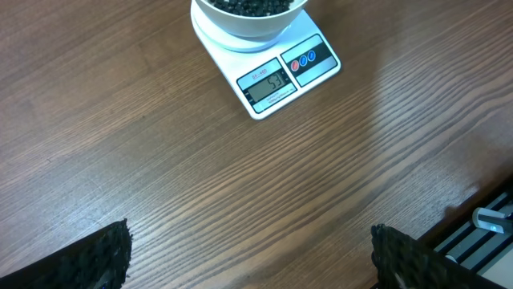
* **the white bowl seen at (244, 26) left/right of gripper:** left
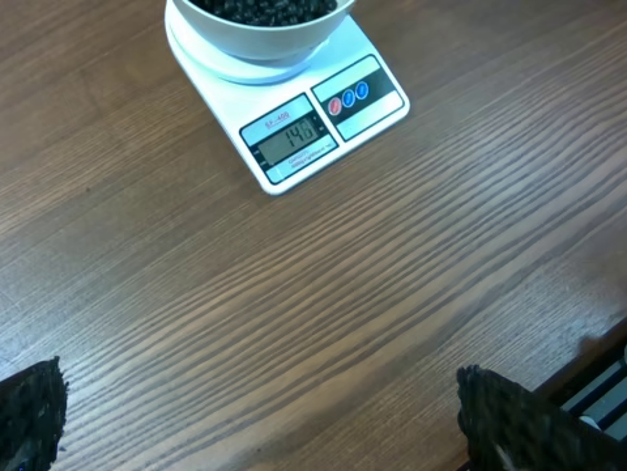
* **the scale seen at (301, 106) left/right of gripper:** right
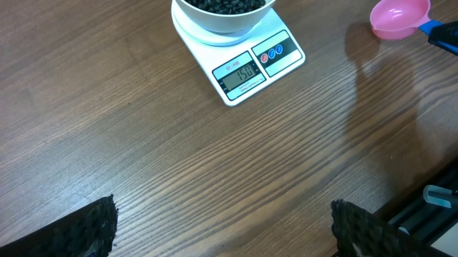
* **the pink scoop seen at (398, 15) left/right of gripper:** right
